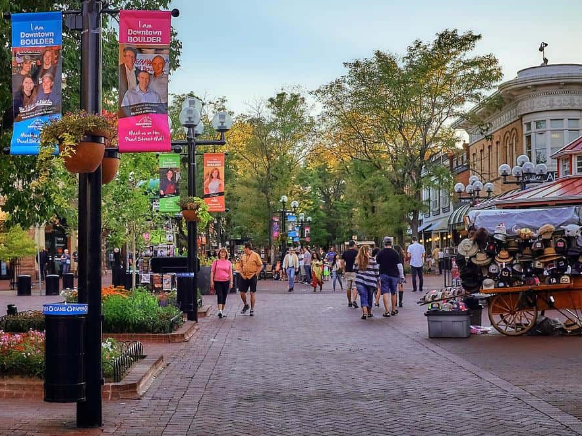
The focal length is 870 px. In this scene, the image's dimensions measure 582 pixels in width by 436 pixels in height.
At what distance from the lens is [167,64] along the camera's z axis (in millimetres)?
9773

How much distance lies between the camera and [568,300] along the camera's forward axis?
15.7 meters

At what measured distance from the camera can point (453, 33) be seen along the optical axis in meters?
49.3

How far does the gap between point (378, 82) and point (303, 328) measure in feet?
114

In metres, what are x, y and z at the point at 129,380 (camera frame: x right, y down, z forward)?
(-1.80, 1.81, 9.68)

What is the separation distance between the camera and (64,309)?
7505mm

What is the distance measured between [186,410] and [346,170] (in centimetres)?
4851

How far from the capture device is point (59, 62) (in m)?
9.08

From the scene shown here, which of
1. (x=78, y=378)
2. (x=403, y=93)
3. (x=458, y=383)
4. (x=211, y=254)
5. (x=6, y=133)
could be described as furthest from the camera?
(x=403, y=93)

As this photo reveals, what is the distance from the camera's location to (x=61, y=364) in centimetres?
749

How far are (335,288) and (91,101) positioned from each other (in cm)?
2964

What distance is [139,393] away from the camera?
9.54 metres

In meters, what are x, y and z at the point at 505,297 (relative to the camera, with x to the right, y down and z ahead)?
(3.94, 1.46, 15.99)

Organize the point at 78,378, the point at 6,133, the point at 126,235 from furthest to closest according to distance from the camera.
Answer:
the point at 126,235 > the point at 6,133 > the point at 78,378

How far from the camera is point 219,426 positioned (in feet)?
26.4

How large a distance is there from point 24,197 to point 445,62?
132ft

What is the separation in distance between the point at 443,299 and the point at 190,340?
15.5 ft

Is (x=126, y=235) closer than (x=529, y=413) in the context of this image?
No

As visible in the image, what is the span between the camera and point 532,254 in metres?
15.9

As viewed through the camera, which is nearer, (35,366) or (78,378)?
(78,378)

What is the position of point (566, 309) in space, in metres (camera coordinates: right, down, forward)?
(5.21, 1.74, 16.45)

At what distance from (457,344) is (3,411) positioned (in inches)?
333

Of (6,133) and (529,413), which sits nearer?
(529,413)
